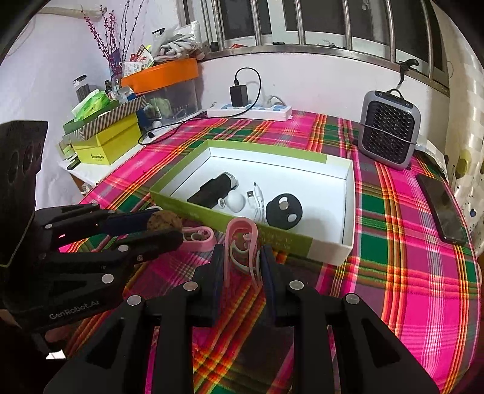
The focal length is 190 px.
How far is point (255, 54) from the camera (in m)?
0.45
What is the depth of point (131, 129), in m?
0.44
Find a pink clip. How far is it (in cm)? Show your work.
Location: (194, 245)
Edge pixels: (197, 227), (197, 252)
Apparent size = 252 - 227 = 25 px
True size ≈ 2.6 cm
Depth = focal length * true size / apparent size = 190 * 2.6 / 25 = 19.8 cm
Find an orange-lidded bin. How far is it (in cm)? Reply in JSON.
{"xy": [170, 73], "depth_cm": 43.6}
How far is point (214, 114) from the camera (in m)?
0.53
